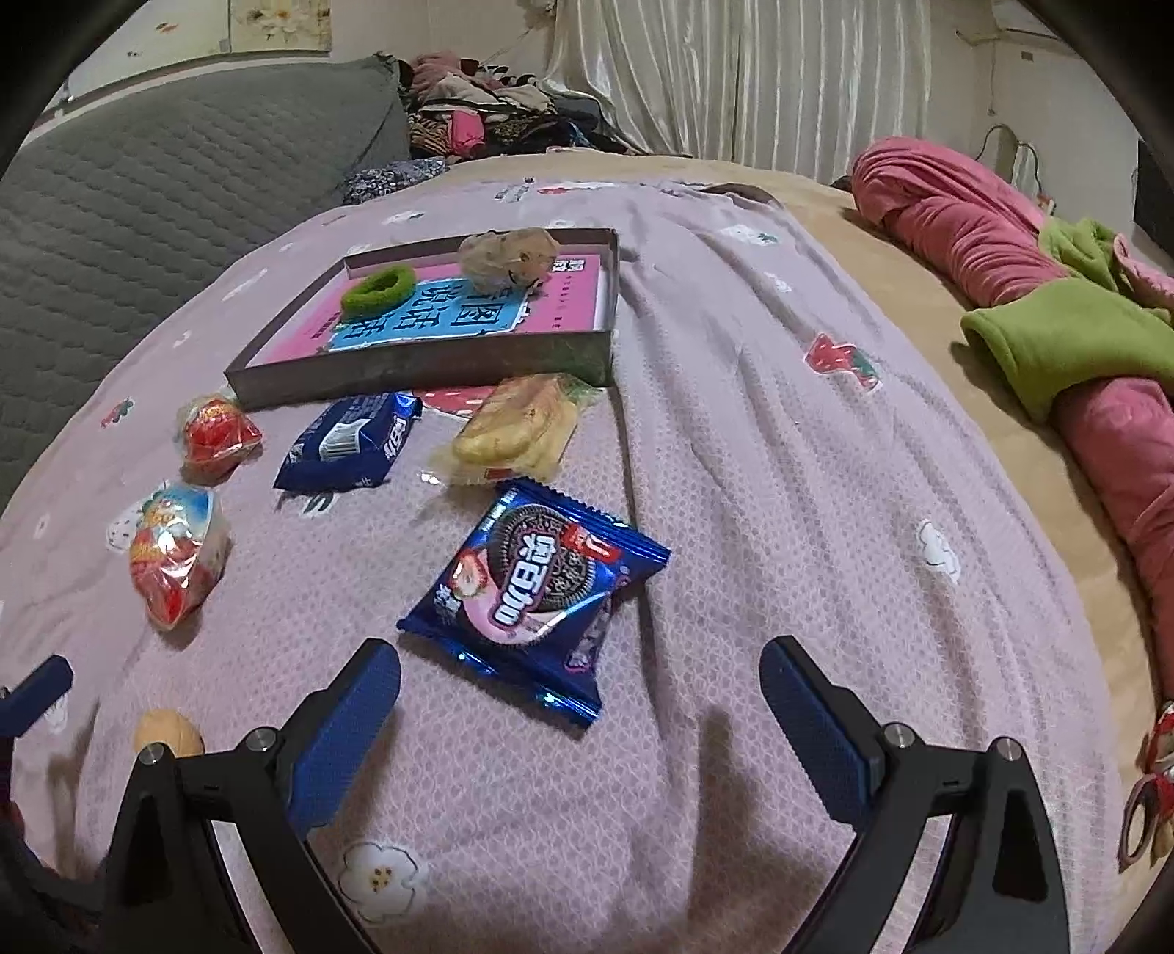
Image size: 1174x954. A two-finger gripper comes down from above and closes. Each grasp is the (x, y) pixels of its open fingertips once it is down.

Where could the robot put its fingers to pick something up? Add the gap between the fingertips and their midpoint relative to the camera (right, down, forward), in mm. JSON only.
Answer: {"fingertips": [[431, 677], [590, 501]], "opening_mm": 90, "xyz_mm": [-23, 24, 155]}

